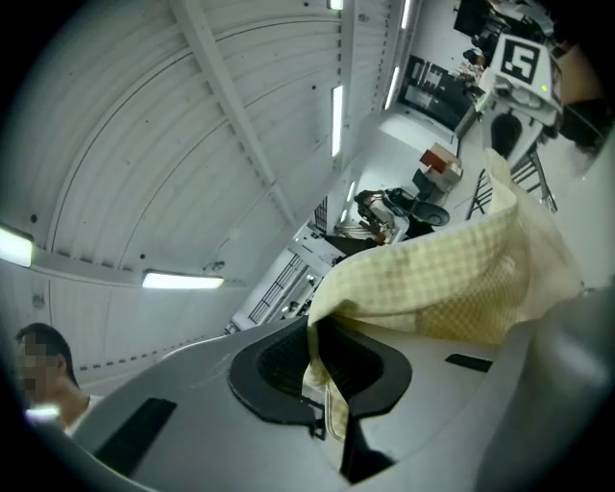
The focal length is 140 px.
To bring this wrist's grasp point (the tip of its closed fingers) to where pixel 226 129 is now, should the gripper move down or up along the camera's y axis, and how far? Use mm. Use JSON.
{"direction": "up", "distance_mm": 1223}

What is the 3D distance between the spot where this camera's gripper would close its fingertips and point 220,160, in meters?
1.83

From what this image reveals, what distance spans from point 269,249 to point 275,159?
2109mm

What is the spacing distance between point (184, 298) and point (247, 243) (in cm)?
146.6

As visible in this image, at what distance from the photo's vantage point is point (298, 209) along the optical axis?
3550mm

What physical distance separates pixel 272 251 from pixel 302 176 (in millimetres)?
1860

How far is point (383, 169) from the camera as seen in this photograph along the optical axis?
4.00m

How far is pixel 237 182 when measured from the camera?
5.501ft

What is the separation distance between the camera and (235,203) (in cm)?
186.5

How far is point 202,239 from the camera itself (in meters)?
1.69

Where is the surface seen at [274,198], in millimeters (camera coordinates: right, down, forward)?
(-673, -838, 2496)

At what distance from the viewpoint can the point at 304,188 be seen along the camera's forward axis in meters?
3.20

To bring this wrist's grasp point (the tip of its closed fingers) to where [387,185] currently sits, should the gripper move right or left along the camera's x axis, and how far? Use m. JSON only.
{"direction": "right", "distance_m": 2.567}

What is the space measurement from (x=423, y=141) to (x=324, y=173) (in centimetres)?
293.4

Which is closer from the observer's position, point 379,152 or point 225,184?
point 225,184

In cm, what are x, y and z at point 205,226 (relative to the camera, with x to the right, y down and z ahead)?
(-137.4, -24.2, 162.1)

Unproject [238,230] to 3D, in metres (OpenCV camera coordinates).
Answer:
(-0.970, -0.198, 1.806)

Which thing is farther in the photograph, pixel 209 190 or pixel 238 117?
pixel 209 190

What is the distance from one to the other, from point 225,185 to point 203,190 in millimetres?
289

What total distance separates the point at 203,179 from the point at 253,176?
715 millimetres

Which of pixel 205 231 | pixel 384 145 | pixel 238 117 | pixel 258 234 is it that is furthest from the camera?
pixel 384 145

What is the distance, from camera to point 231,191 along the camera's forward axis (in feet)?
5.52

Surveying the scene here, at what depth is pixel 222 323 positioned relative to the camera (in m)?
3.15

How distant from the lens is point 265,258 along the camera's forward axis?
3.45 meters

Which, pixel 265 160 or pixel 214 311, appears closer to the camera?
pixel 265 160

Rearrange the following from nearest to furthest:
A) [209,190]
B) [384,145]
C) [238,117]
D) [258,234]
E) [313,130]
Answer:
[238,117]
[209,190]
[313,130]
[258,234]
[384,145]

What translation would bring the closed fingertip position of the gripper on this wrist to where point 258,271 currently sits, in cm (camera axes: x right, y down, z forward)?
(-130.3, 59.6, 330.2)
